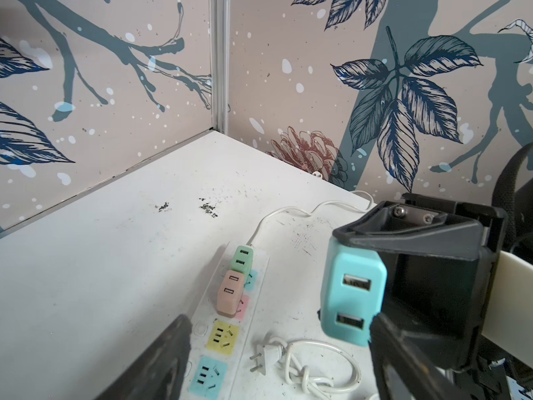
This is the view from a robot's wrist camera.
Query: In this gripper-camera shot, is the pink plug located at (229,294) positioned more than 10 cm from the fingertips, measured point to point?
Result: Yes
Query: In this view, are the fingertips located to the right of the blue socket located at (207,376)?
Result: Yes
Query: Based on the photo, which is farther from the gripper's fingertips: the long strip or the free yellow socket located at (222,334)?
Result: long strip
